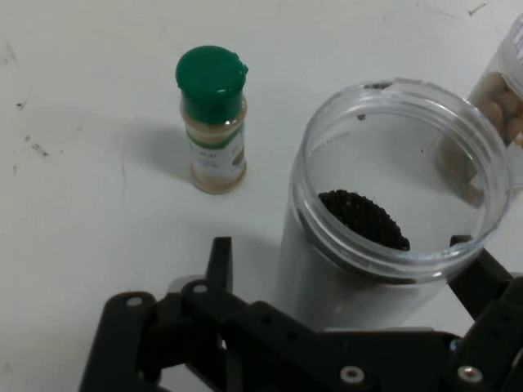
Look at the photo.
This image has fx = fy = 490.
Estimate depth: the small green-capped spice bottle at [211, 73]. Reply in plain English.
Relative to the camera, the small green-capped spice bottle at [211, 73] sits at a depth of 25.6 centimetres.
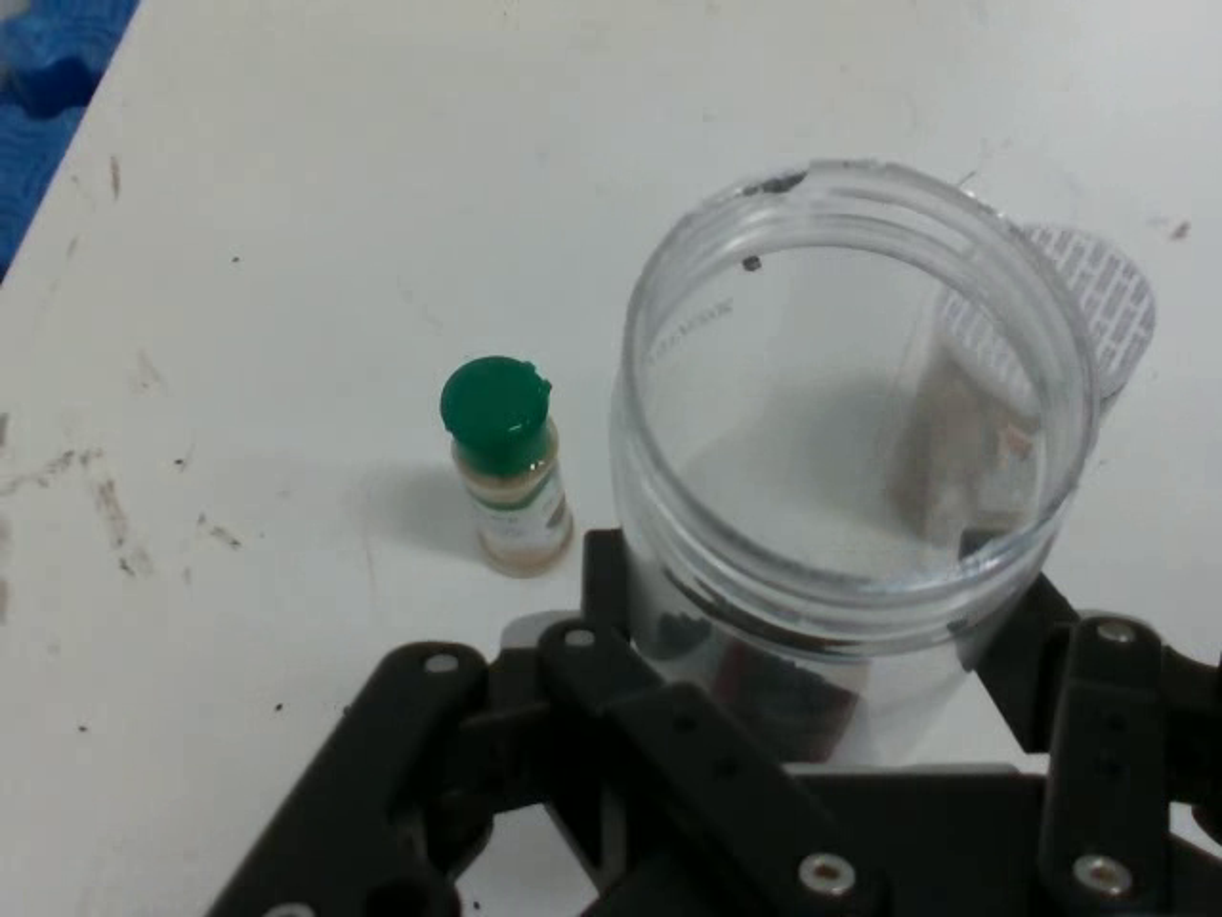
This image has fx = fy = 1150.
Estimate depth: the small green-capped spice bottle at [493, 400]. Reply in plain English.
Relative to the camera, the small green-capped spice bottle at [493, 400] sits at a depth of 38.5 centimetres.
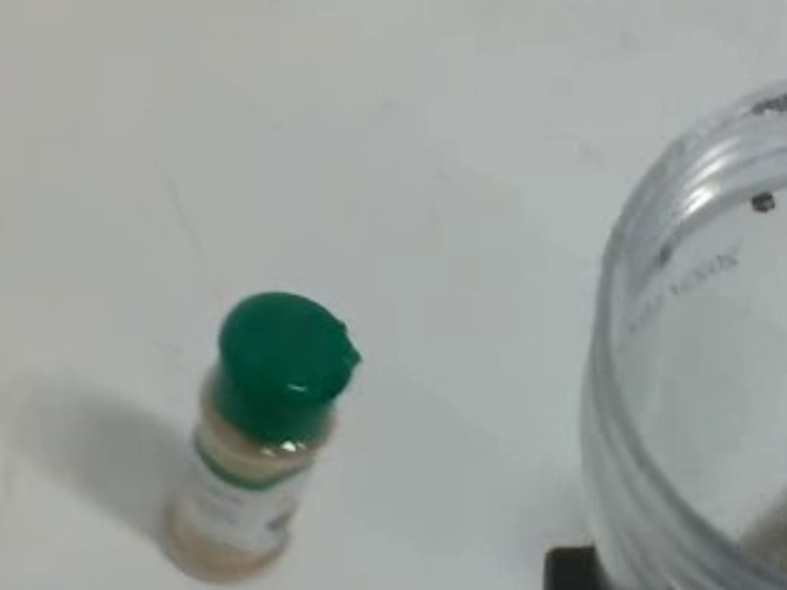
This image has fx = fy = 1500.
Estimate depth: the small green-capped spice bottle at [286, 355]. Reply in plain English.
Relative to the camera, the small green-capped spice bottle at [286, 355] sits at a depth of 39.8 centimetres.
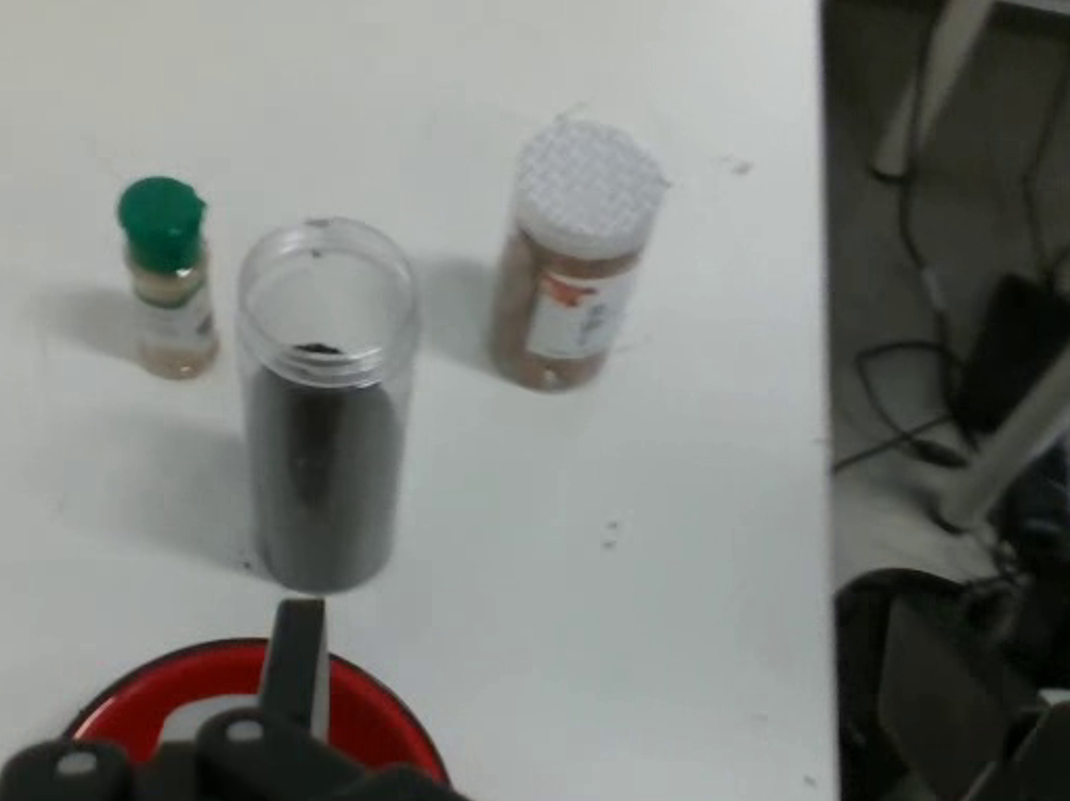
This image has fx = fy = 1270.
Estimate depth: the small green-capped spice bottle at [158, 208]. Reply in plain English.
Relative to the camera, the small green-capped spice bottle at [158, 208] sits at a depth of 53.9 centimetres.
